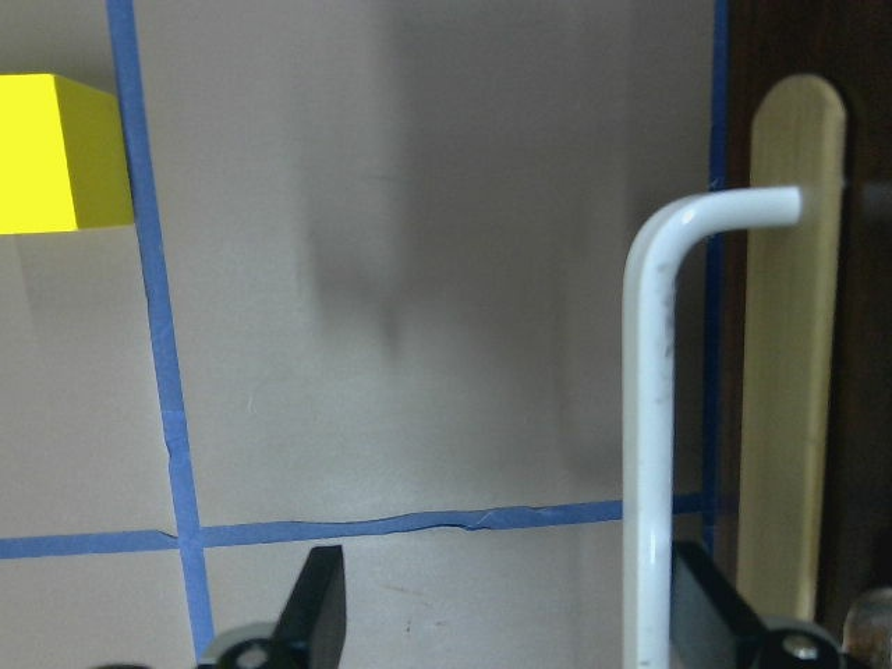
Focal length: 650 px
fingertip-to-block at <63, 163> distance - 189 millimetres.
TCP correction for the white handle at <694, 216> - Right by 49 millimetres / up by 87 millimetres.
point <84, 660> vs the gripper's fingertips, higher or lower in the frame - Lower.
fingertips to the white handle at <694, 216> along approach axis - 11 millimetres.
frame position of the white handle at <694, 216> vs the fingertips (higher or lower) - Higher.
